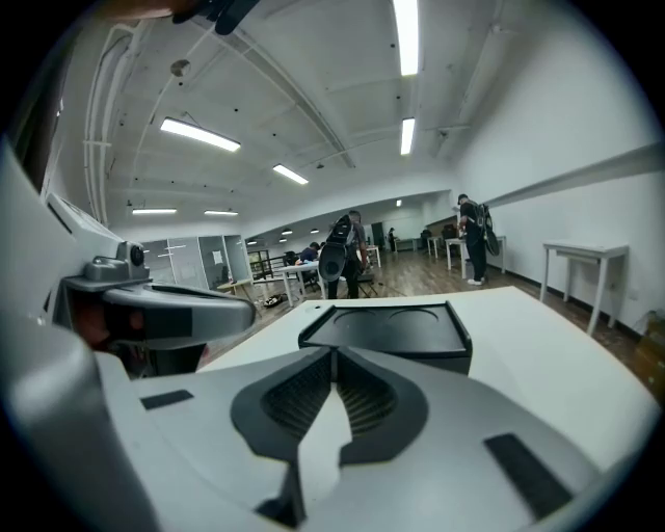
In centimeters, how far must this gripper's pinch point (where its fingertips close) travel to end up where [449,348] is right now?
14.9

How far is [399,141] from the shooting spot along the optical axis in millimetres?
2986

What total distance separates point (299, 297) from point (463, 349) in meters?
3.277

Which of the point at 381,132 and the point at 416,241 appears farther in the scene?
the point at 416,241

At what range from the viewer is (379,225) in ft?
17.545

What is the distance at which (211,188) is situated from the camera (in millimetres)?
3462

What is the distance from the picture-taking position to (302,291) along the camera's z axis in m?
3.295

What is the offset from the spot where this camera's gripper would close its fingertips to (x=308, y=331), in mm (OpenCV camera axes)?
(-37, 51, 141)

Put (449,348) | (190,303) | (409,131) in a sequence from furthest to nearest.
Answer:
1. (409,131)
2. (449,348)
3. (190,303)

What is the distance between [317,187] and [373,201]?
1741mm

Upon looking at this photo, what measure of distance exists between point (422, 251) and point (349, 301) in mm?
5711

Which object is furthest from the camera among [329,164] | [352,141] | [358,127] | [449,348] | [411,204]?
[411,204]

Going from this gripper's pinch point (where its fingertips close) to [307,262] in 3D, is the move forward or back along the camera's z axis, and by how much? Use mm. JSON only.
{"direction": "forward", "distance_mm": 2773}

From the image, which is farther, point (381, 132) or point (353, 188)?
point (353, 188)

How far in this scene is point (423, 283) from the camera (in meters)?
2.828

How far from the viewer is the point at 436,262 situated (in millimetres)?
4192

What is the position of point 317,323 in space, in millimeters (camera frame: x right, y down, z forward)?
(-31, 98, 271)

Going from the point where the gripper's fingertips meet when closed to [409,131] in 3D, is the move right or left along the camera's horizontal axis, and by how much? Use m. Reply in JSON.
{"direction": "right", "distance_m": 1.350}

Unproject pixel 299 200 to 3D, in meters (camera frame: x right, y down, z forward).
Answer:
(-1.106, -2.200, 4.691)

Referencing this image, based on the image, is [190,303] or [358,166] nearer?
[190,303]

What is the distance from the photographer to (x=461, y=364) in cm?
13.1

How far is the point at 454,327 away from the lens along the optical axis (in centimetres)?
17.8

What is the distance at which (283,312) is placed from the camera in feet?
8.680

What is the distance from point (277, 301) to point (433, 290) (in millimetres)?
2957

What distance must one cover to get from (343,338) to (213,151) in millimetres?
3979

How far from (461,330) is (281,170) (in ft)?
12.028

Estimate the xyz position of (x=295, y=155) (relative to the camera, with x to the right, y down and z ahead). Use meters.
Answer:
(-0.919, -2.691, 3.176)
